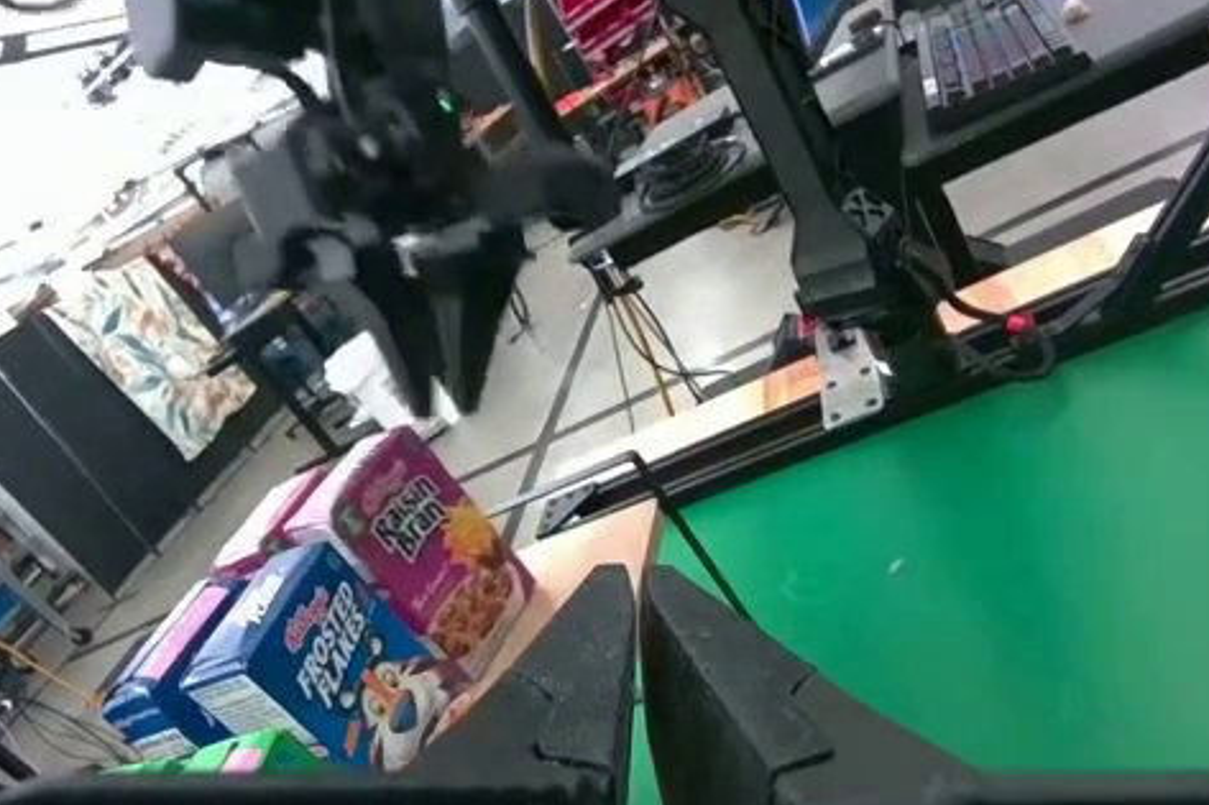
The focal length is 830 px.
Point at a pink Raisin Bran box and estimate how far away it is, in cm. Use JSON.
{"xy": [389, 509], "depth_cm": 41.1}
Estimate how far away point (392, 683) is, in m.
0.36
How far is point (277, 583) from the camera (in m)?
0.34
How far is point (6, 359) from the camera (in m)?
4.83
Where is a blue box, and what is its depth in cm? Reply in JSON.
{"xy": [315, 668], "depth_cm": 33.0}
